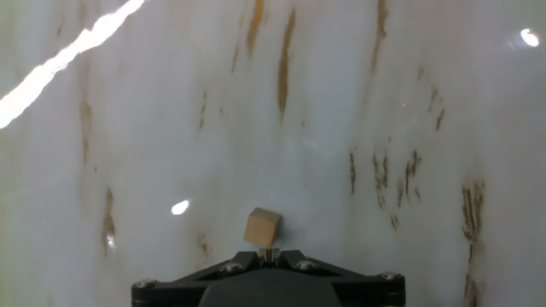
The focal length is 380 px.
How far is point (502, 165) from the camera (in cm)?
23.8
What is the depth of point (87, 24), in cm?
29.5
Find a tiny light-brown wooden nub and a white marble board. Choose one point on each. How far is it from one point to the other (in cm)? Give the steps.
Tiny light-brown wooden nub: pixel (262, 228), depth ≈ 26.0 cm
White marble board: pixel (409, 101), depth ≈ 24.7 cm
Offset across the image ≈ 12.6 cm
Depth offset = 26.0 - 24.7 = 1.3 cm
Straight-line distance = sqrt(offset across the image^2 + depth offset^2) = sqrt(12.6^2 + 1.3^2) = 12.7 cm
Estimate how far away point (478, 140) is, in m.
0.240
